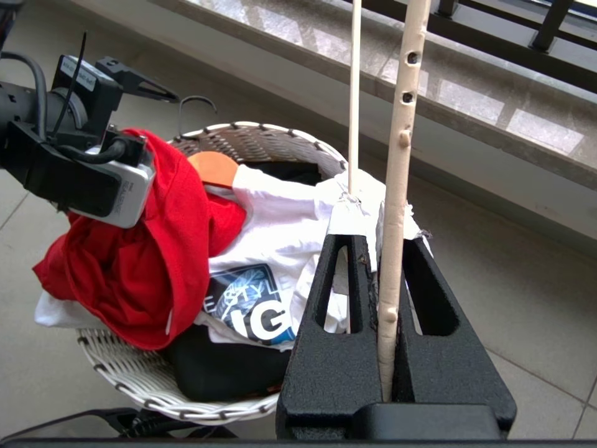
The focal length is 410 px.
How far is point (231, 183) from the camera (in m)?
0.47
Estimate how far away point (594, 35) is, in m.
0.49
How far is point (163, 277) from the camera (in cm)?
41.3
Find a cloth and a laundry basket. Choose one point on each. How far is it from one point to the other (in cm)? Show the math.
Cloth: pixel (130, 271), depth ≈ 40.1 cm
Laundry basket: pixel (252, 142), depth ≈ 52.4 cm
Offset across the image ≈ 18.1 cm
Depth offset = 52.4 - 40.1 = 12.3 cm
Straight-line distance = sqrt(offset across the image^2 + depth offset^2) = sqrt(18.1^2 + 12.3^2) = 21.9 cm
